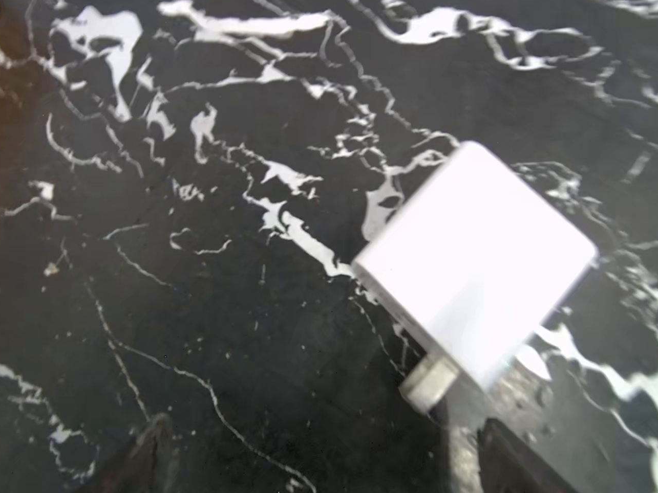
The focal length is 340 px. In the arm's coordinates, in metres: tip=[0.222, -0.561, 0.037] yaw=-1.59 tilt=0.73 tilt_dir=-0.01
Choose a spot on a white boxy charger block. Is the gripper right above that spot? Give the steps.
White boxy charger block: pixel (475, 261)
Going straight down, the gripper lands at: (327, 422)
Gap right in the picture ≈ 0.042 m
Gap up in the picture ≈ 0.045 m
Picture right, in the arm's axes = (cos(yaw), sin(yaw)) = (cos(-1.59), sin(-1.59)) = (-0.019, -1.000)
Picture up, in the arm's axes = (-sin(yaw), cos(yaw)) = (1.000, -0.019)
Move = gap right × picture right + gap up × picture up = 0.042 × (-0.019, -1.000) + 0.045 × (1.000, -0.019) = (0.044, -0.043) m
New position = tip + move = (0.222, -0.561) + (0.044, -0.043) = (0.266, -0.604) m
Distance to move = √(0.044² + (-0.043)²) = 0.062 m
Lined up (within 0.02 m)? 0.062 ≥ 0.02, so no
